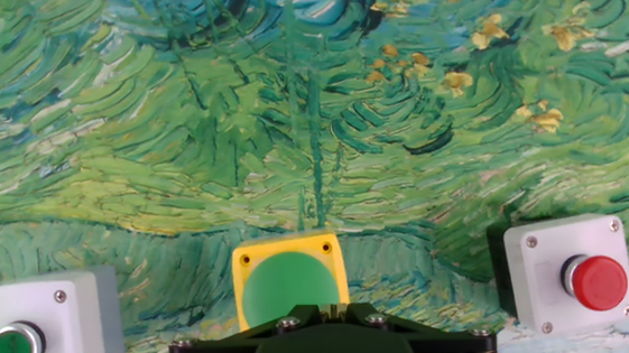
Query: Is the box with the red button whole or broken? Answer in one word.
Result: Whole
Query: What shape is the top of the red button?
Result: The top of the red button is round.
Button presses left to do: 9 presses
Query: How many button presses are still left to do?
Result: There are 9 presses left to do.
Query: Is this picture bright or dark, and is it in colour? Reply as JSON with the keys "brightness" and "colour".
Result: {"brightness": "bright", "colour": true}
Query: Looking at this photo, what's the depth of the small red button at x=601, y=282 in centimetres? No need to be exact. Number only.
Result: 31
